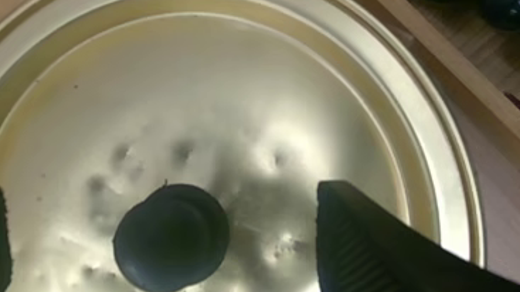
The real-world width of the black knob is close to 0.03 m.
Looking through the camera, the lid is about 0.17 m away.
